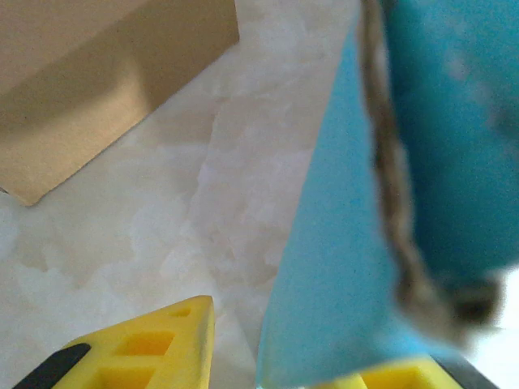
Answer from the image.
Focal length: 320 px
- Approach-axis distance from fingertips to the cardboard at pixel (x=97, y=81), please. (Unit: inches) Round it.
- About 3 in, forward only.
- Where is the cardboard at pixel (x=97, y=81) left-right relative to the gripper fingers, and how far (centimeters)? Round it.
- Probably 7 cm to the left.
